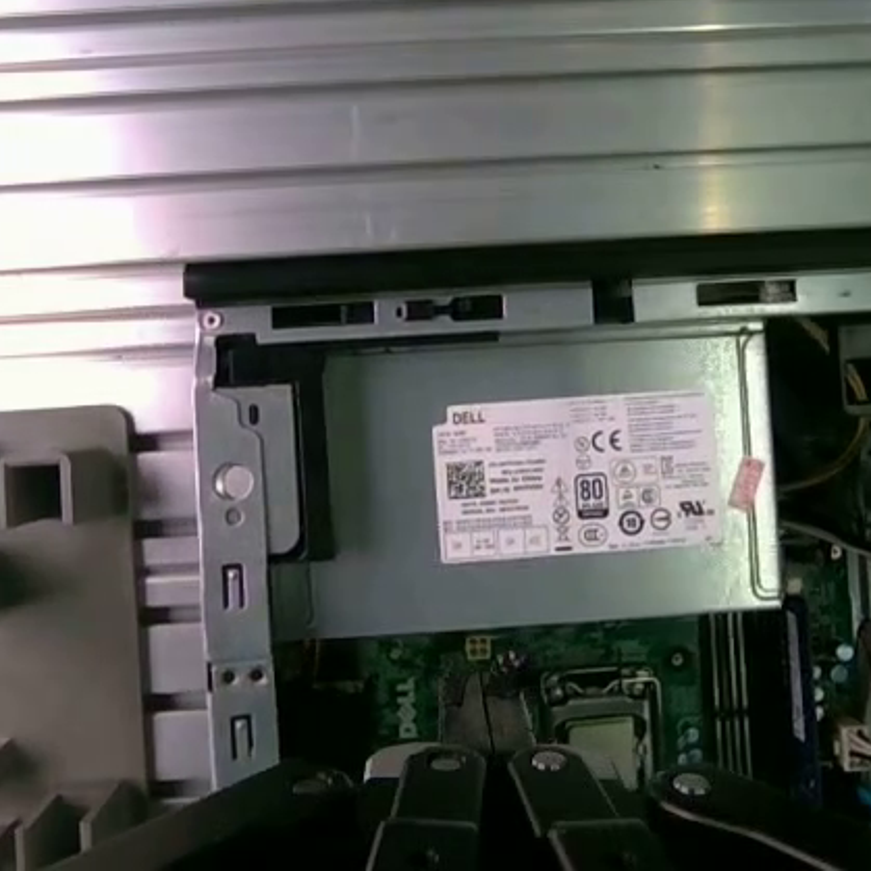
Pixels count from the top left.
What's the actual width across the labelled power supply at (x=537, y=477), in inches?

3.6 inches

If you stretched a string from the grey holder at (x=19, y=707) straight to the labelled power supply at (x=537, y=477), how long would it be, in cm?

28.4 centimetres

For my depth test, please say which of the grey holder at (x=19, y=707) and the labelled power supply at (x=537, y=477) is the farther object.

the grey holder

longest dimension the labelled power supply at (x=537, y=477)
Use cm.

13.9 centimetres

